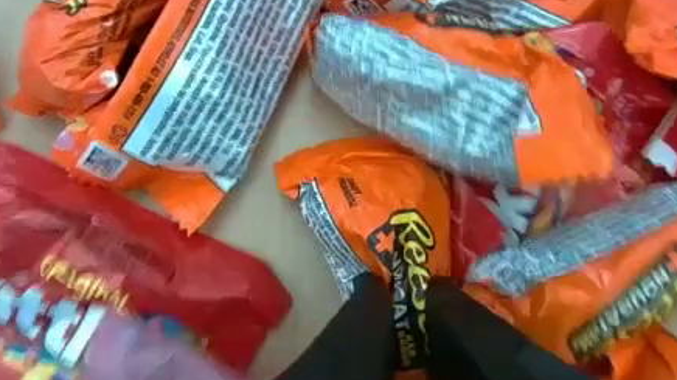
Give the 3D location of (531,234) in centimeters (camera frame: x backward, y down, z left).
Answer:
(-11.3, 1.0, -4.5)

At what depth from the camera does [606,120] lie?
4.69 inches

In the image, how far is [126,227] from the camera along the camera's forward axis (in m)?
0.112

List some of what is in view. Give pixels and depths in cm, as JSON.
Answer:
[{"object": "orange candy", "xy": [387, 224], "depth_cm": 10.7}]

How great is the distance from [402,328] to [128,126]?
0.232ft

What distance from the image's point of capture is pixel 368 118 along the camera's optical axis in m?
0.112

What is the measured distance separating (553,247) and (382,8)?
0.219 feet

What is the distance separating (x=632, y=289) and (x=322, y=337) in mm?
71

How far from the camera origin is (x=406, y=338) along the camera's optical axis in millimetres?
96

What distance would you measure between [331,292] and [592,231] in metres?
0.061

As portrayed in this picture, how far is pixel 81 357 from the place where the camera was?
0.104 metres

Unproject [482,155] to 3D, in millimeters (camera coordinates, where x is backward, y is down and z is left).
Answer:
(-102, -7, -30)

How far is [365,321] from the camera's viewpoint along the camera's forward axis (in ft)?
0.259

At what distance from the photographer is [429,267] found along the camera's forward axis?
0.105 m

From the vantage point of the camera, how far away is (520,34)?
0.112m
